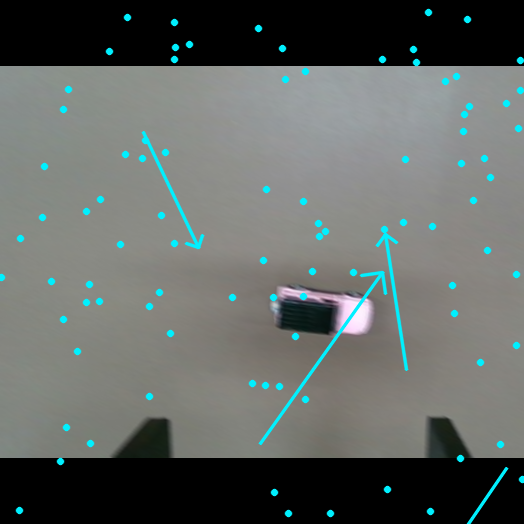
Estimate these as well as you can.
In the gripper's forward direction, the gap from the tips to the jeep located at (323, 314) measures three hundred ninety-one millimetres.
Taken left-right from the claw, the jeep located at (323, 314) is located three millimetres to the right.
